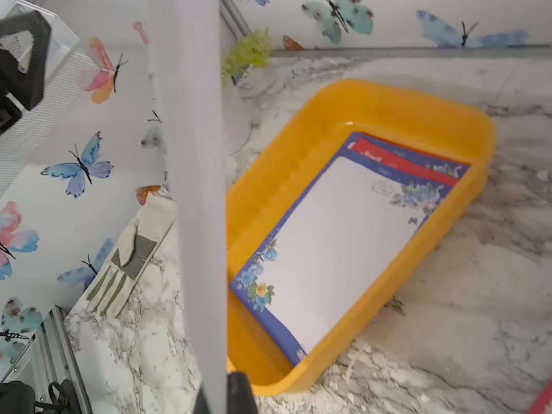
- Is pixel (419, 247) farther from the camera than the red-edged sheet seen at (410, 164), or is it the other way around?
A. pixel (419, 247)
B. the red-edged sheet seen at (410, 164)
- B
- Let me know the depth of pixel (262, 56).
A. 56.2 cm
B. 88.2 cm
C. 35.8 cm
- A
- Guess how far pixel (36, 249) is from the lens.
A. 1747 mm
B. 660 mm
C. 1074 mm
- B
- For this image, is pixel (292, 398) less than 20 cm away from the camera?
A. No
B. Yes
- A
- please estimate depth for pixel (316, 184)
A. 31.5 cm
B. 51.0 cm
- B
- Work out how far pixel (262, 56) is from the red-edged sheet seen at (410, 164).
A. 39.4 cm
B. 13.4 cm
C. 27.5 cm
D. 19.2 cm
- C
